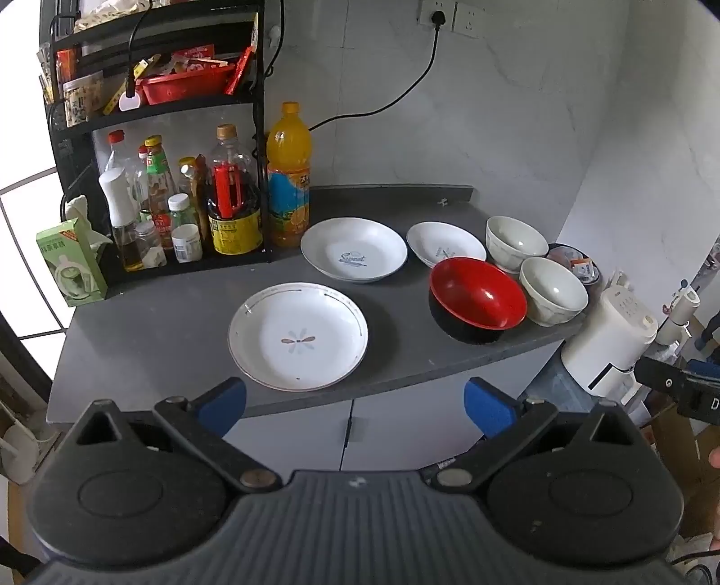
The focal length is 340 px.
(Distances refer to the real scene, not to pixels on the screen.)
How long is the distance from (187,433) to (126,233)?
61.0 centimetres

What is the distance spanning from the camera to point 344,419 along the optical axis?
54.1cm

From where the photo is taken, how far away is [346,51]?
1.870ft

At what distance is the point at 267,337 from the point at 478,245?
500 mm

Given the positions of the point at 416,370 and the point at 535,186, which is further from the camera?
the point at 535,186

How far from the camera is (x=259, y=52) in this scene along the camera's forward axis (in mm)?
423

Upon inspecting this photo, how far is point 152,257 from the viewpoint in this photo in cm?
55.3

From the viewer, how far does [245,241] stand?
1.947 feet

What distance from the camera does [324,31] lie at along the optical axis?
52.5 centimetres

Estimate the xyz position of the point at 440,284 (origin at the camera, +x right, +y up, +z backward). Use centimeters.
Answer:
(14.2, 2.8, -55.8)

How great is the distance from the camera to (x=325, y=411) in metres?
0.501

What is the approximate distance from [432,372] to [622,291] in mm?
691

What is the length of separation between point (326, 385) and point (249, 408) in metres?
0.111

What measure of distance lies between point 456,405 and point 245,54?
2.507ft

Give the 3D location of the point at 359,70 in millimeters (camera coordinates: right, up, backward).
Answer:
(4, 509, -611)

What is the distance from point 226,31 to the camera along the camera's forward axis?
450mm

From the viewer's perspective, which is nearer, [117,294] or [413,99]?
[117,294]

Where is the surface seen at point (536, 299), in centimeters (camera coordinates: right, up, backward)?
(32.2, 0.2, -54.0)

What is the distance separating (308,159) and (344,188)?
243 mm

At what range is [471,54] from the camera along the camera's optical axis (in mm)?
628

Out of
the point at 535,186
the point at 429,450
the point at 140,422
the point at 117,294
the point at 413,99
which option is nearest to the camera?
the point at 140,422

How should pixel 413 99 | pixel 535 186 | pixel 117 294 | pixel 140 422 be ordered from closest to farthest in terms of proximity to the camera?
1. pixel 140 422
2. pixel 117 294
3. pixel 413 99
4. pixel 535 186

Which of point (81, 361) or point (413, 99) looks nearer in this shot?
point (81, 361)
